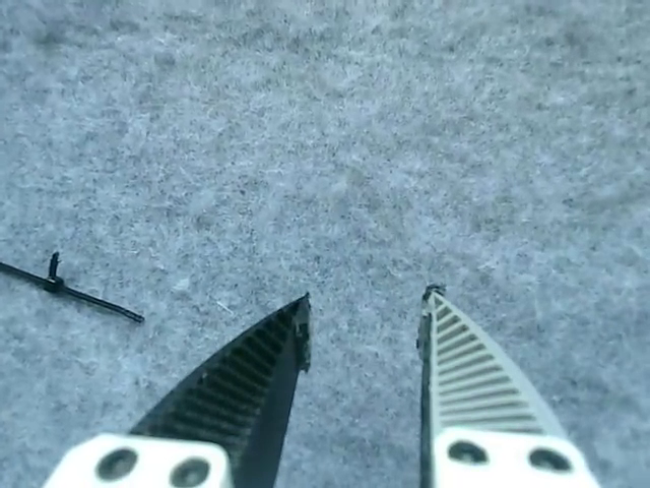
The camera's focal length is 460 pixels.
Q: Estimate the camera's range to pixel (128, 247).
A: I'd say 160 mm.
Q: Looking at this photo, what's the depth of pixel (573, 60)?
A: I'd say 148 mm.
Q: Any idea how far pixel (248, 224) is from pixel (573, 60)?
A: ~118 mm
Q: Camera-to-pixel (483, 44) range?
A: Close to 151 mm.
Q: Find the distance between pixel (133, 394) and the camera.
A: Maybe 157 mm.
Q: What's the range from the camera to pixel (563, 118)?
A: 148 mm or so.
